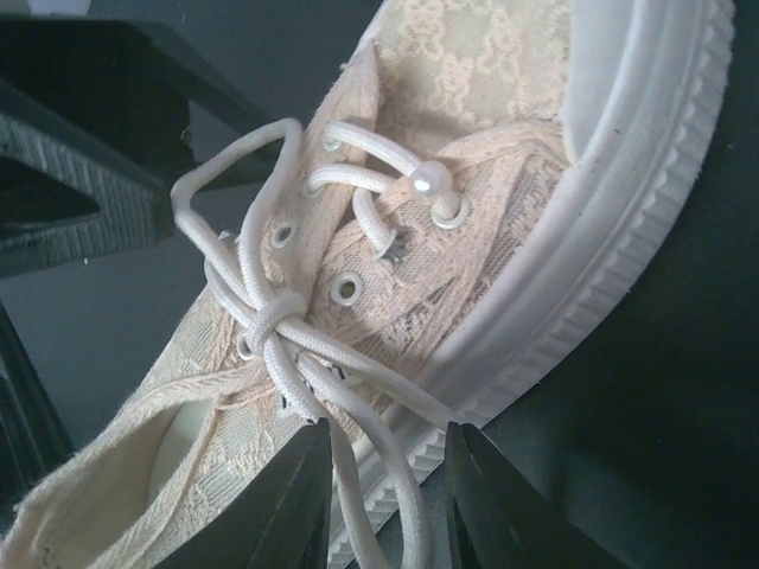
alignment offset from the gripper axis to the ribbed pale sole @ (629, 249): right 0.055 m, then up 0.033 m
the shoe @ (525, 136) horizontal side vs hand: right
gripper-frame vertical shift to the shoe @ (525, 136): up 0.058 m
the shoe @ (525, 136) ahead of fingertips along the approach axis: 0.029 m
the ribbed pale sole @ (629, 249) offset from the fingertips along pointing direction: 0.029 m
